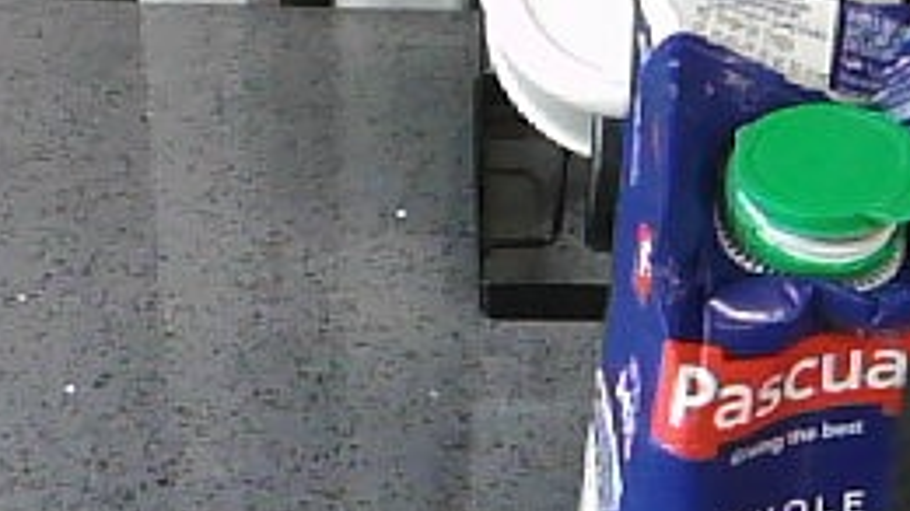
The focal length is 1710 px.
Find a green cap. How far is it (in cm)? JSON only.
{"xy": [824, 173], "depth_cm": 27.7}
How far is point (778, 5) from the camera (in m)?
0.312
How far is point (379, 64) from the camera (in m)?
0.677
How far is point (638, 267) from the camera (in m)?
0.293
